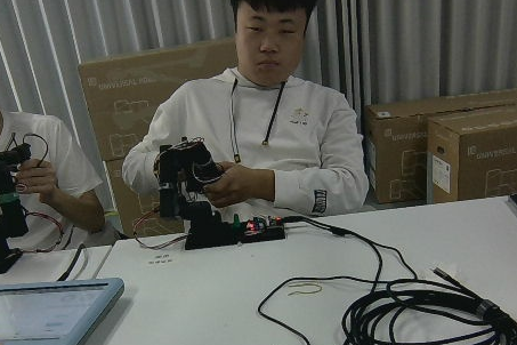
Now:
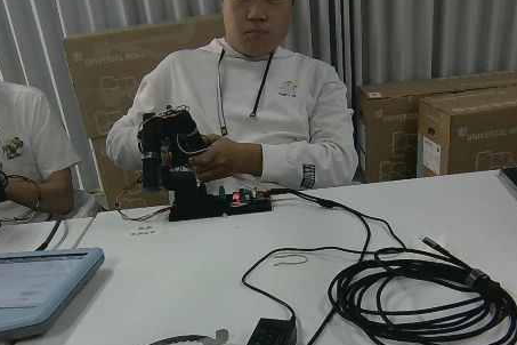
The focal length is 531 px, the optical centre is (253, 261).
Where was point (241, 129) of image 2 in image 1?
[254, 156]
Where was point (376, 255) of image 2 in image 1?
[388, 285]
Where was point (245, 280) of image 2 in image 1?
[261, 310]
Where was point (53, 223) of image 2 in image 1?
[73, 252]
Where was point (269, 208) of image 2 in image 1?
[283, 236]
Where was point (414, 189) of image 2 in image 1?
[425, 216]
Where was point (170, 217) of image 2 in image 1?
[186, 246]
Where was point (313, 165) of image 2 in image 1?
[324, 190]
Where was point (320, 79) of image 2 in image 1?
[330, 106]
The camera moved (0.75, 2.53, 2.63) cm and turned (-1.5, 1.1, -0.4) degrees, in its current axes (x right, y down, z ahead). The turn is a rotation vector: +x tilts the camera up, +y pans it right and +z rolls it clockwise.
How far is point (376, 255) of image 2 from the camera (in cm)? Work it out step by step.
Match in image 1: (388, 285)
Lens distortion: small
Corrected for the turn = (388, 285) rotated by (1.5, -1.1, 0.4) degrees = (377, 272)
Shift in y = 272 − 255 = 17 px
Pixels from centre = 272 − 261 = 11 px
Depth = (focal length × move down − pixels from centre × move ahead) / shift = (531 × 2.53 − 11 × 2.63) / 17 = (1343.43 − 28.93) / 17 = 1314.5 / 17 = 77.3 cm
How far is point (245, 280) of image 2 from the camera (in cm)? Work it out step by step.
Match in image 1: (261, 310)
Lens distortion: small
Corrected for the turn = (261, 310) rotated by (1.5, -1.1, 0.4) degrees = (251, 296)
Shift in y = 296 − 280 = 16 px
Pixels from centre = 296 − 261 = 35 px
Depth = (focal length × move down − pixels from centre × move ahead) / shift = (531 × 2.53 − 35 × 2.63) / 16 = (1343.43 − 92.05) / 16 = 1251.38 / 16 = 78.2 cm
